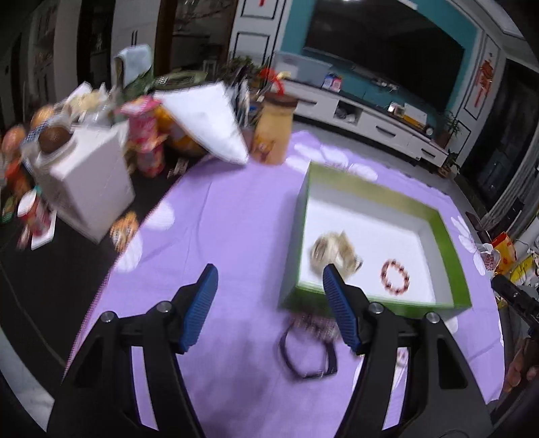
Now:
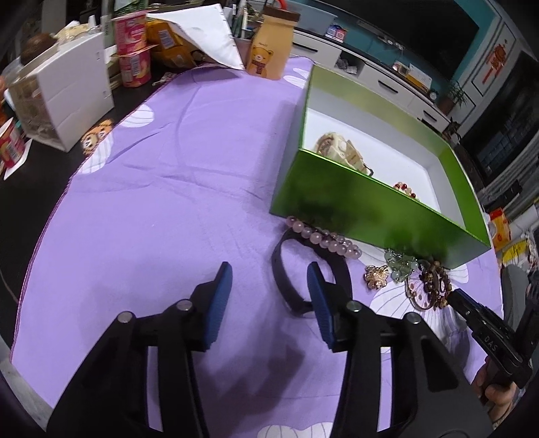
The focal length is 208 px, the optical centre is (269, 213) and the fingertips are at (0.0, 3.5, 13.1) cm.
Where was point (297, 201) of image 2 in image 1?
[297, 305]
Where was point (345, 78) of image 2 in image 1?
[339, 166]
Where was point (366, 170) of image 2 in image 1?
[355, 263]
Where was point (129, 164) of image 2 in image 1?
[159, 268]
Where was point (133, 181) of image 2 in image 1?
[165, 284]
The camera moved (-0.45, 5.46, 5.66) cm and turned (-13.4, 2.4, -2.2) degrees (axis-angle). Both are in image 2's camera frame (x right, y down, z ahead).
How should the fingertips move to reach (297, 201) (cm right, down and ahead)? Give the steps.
Match in image 1: (297, 305)
Lens distortion: too large to triangulate
Estimated depth ≈ 15.3 cm
Right of the camera = (x − centre x) × depth ÷ focal length = (297 − 269) × 15.3 ÷ 208 = 2.1 cm
Down from the camera = (y − centre y) × depth ÷ focal length = (201 − 213) × 15.3 ÷ 208 = -0.9 cm
From the fingertips = (right, down, depth) − fingertips = (2.1, -0.9, 15.3) − (0.0, 3.5, 13.1) = (2.1, -4.4, 2.2) cm
Is that point where the fingertips would close? no
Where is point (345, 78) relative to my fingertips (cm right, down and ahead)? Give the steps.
Match in image 1: (339, 166)
Lens distortion: too large to triangulate
Estimated depth ≈ 22.5 cm
Right of the camera ≈ 10.4 cm
Down from the camera ≈ -18.5 cm
From the fingertips = (right, down, depth) − fingertips = (10.4, -18.5, 22.5) − (0.0, 3.5, 13.1) = (10.4, -22.0, 9.4) cm
Is that point where the fingertips would close? no
